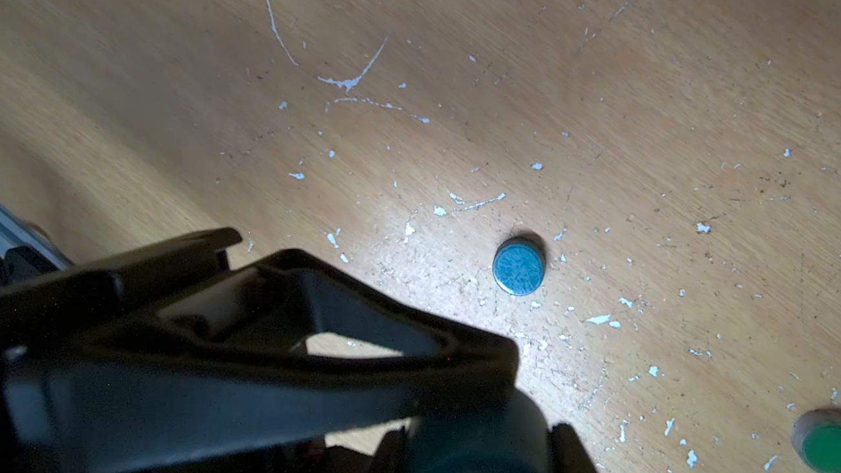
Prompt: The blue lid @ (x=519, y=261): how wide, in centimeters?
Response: That'd be about 3.1cm.

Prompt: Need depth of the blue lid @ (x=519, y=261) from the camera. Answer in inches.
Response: Roughly 10.7in.

